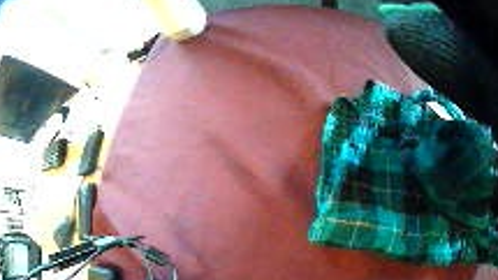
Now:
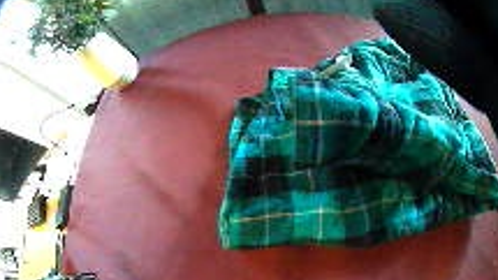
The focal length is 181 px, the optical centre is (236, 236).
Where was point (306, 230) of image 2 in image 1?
[381, 242]
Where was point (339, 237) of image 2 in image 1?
[399, 253]
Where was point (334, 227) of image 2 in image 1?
[398, 245]
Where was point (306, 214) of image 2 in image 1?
[384, 229]
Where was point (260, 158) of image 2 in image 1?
[354, 165]
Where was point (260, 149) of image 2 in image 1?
[356, 156]
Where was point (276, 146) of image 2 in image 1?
[367, 159]
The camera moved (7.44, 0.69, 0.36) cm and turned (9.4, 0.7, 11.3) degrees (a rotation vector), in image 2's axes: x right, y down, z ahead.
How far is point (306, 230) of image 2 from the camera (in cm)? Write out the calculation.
In image 1: (381, 242)
Lens distortion: too large to triangulate
Depth by eye ≈ 13.3 cm
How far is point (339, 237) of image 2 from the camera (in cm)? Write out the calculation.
In image 1: (399, 253)
Lens distortion: too large to triangulate
Depth by eye ≈ 12.7 cm
